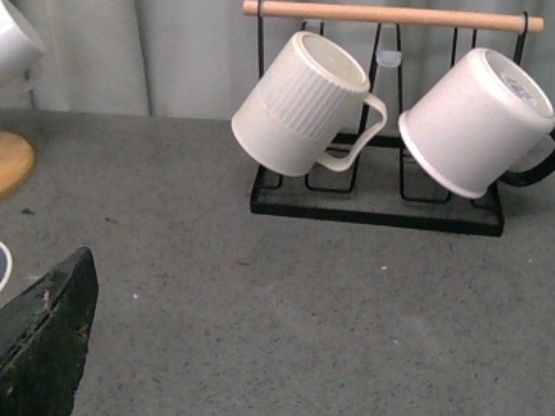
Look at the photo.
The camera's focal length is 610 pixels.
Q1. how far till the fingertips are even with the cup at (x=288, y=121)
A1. The cup at (x=288, y=121): 34.2 centimeters.

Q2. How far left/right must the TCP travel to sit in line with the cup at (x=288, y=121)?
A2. 0.6 centimeters to the left, approximately.

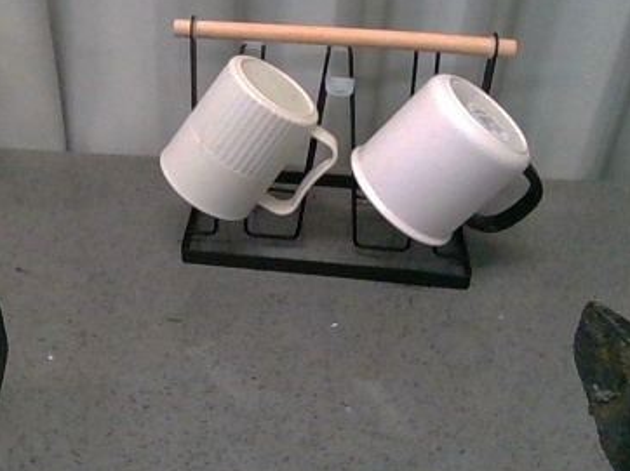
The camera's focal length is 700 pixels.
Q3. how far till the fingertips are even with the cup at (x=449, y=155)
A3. The cup at (x=449, y=155): 31.2 centimeters.

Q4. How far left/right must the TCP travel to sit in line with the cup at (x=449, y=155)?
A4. 13.8 centimeters to the right, approximately.

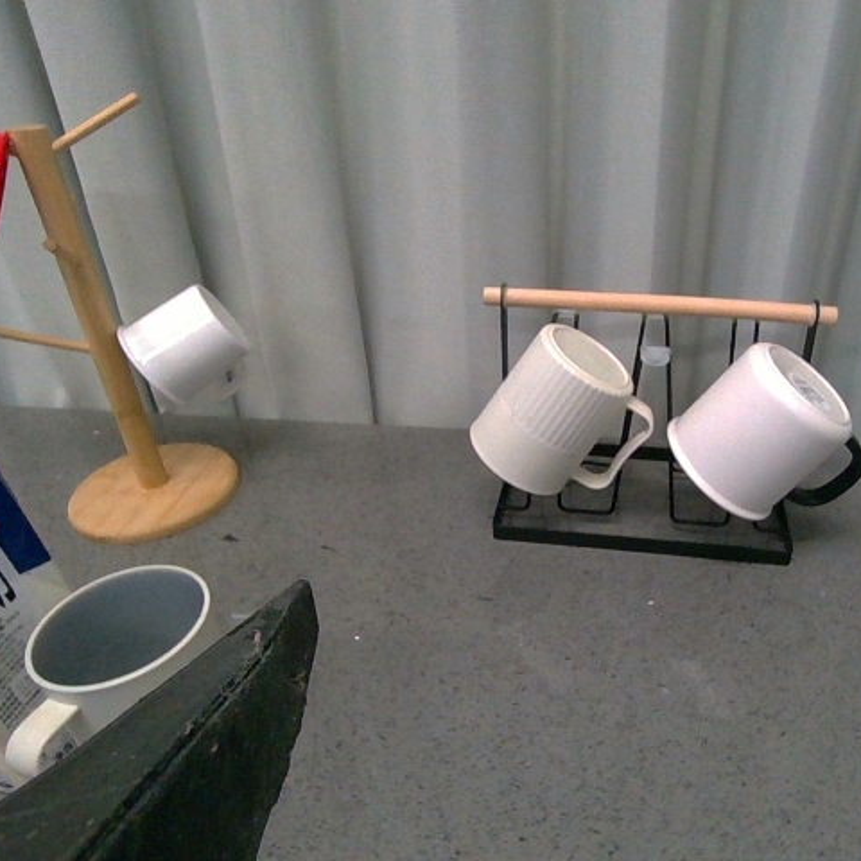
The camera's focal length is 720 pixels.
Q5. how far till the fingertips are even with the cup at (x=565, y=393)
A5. The cup at (x=565, y=393): 34.1 centimeters.

